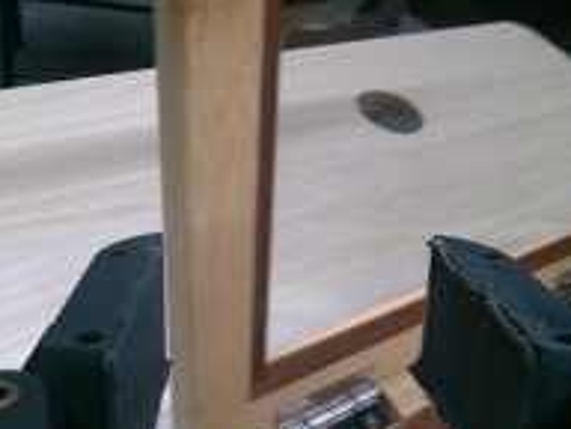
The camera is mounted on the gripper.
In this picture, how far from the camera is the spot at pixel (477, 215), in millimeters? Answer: Roughly 221 mm from the viewpoint.
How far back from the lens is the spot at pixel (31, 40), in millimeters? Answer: Depth: 1493 mm.
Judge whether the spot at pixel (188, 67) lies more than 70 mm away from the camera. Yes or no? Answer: yes
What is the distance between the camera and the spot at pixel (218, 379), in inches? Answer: Somewhere near 6.3 in.
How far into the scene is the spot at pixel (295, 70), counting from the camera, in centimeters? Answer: It's 14.2 cm away.
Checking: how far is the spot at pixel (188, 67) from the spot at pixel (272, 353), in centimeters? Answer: Estimated: 8.9 cm.
